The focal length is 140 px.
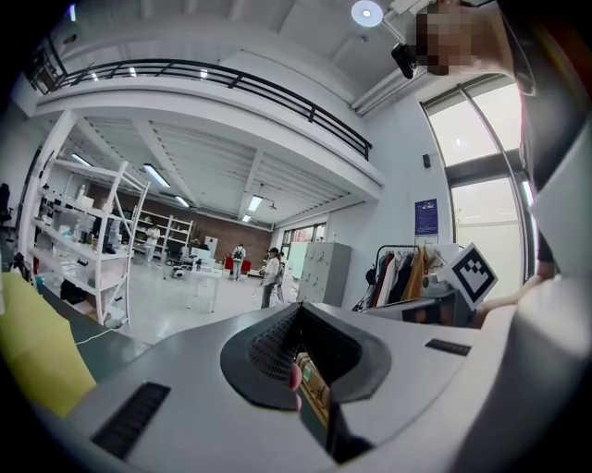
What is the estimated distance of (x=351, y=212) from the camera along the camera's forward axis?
2.638 meters

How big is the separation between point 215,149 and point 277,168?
1101 mm

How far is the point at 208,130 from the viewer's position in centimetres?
122.0

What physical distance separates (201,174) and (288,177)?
2161mm

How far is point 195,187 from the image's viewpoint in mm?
3581

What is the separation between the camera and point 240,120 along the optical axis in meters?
1.202

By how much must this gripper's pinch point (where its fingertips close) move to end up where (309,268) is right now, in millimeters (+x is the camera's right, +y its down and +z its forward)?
(223, 637, 2568)

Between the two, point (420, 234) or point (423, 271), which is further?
point (420, 234)

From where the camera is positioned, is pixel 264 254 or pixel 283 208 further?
pixel 264 254

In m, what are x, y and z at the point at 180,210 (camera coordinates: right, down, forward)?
(-4.863, -0.964, 4.794)

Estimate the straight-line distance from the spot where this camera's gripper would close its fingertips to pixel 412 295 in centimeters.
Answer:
137.2

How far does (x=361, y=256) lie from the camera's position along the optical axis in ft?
7.249

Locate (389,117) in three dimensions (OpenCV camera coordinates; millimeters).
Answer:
(1879, -2360, 2040)

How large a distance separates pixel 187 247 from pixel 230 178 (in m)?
4.045

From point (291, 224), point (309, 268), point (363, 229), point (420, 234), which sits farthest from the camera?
point (291, 224)

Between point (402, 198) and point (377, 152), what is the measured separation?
3.886 ft

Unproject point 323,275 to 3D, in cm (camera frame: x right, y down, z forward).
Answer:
(43.3, 71.9, 227.6)

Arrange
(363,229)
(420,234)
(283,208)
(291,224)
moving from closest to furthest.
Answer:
1. (420,234)
2. (363,229)
3. (283,208)
4. (291,224)

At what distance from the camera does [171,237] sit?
469.3cm

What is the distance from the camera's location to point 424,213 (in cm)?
141.6

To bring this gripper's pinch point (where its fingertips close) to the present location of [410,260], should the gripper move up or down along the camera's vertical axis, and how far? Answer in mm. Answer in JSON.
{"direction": "down", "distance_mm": 220}

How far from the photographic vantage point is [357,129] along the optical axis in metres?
2.523

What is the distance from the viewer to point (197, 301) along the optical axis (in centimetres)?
253.4

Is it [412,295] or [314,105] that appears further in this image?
[314,105]

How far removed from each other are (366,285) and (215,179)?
391.0 cm

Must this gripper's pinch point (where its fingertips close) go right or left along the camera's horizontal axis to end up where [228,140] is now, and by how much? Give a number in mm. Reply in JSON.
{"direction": "left", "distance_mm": 1050}

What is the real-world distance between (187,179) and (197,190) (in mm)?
790
